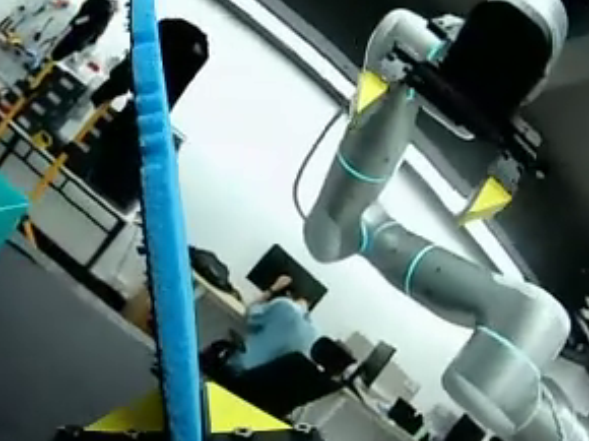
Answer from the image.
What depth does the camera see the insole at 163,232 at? 6.6 cm
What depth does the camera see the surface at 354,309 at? 369.1 cm
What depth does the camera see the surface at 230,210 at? 331.9 cm
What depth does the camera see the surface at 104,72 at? 297.6 cm
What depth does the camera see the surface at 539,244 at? 365.1 cm
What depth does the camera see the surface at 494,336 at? 49.0 cm
